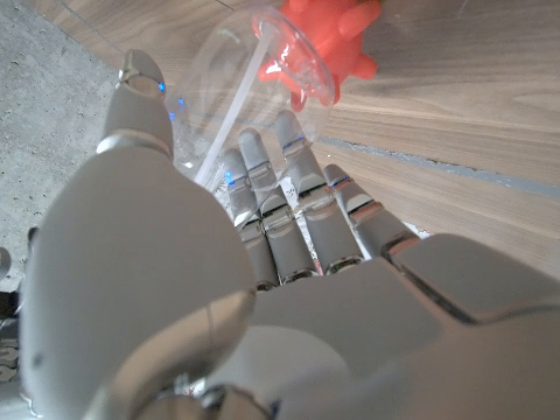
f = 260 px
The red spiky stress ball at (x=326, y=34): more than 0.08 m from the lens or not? yes
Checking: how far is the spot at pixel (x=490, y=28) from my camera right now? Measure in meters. 0.135 m
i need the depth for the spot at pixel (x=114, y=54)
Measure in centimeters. 48.5 cm
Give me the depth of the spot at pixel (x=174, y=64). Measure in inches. 14.8 in
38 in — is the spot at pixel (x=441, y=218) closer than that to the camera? yes
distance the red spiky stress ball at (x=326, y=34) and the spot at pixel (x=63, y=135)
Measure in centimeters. 74.2 cm
